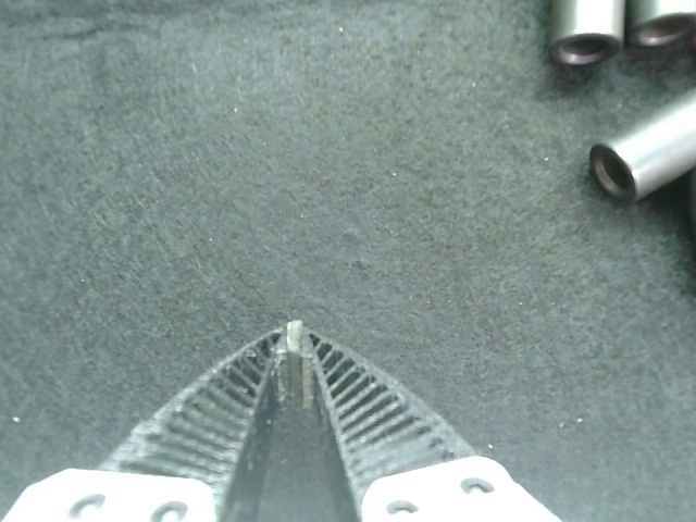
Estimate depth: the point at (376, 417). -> That's 9.4 centimeters.
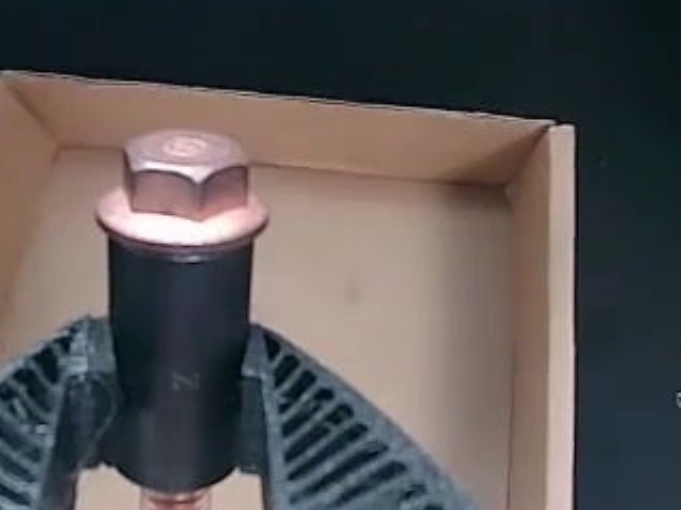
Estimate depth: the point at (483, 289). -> That's 27.6 centimeters.
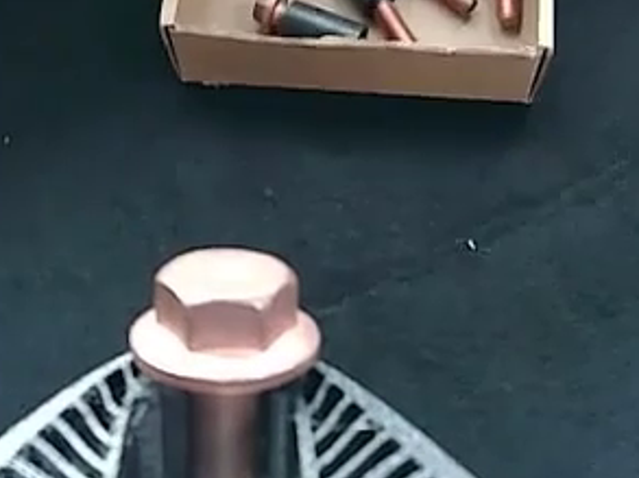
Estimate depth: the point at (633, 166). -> That's 44.2 centimeters.
